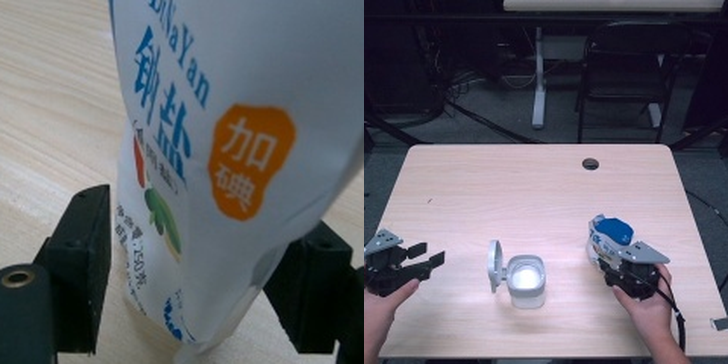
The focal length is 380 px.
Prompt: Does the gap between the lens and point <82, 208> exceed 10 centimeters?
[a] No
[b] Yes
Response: a

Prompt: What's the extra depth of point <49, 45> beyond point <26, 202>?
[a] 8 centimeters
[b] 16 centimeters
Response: a

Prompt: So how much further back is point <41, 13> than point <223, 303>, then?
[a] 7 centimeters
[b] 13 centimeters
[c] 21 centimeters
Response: c

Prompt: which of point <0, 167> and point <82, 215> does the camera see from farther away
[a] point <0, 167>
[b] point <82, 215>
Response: a

